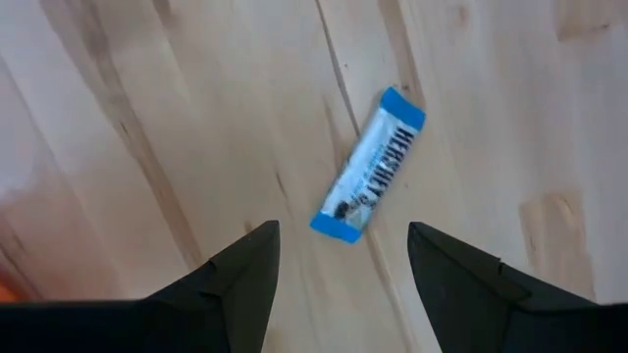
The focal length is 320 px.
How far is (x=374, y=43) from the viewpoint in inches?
7.24

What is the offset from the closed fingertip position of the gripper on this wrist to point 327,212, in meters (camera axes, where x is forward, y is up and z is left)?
(0.085, -0.001, 0.004)

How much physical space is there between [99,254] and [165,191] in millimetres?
60

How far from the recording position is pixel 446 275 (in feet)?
0.266

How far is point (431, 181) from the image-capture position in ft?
0.667

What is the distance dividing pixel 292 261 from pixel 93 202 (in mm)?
128

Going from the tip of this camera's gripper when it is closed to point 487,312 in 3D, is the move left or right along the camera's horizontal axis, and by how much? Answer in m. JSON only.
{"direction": "right", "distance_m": 0.025}

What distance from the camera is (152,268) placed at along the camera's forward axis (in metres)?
0.203

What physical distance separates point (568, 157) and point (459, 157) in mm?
74

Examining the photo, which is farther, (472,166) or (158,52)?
(472,166)

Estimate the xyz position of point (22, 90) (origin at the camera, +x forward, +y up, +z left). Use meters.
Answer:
(0.177, 0.050, 0.166)

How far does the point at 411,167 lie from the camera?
201mm

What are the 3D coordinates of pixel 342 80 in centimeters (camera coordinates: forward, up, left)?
(18.7, 5.8, -1.5)

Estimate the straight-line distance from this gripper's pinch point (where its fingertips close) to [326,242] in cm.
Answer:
10.0

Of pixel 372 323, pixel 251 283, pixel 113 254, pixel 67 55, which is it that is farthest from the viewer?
pixel 372 323

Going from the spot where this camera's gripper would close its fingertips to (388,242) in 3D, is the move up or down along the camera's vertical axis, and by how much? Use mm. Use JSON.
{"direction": "down", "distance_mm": 23}

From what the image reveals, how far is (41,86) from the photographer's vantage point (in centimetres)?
17.7

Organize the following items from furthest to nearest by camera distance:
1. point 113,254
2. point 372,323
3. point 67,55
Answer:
point 372,323 → point 113,254 → point 67,55

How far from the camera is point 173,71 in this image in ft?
0.591

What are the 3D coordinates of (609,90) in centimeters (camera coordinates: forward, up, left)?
(19.8, 5.6, -18.5)

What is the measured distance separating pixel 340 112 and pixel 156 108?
0.107 m

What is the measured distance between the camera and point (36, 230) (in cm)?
19.4

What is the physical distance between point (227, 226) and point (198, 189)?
29mm

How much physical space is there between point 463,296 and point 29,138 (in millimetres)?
234

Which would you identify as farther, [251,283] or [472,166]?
[472,166]

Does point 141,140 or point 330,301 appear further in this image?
point 330,301

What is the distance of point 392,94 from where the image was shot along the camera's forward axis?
0.182 meters
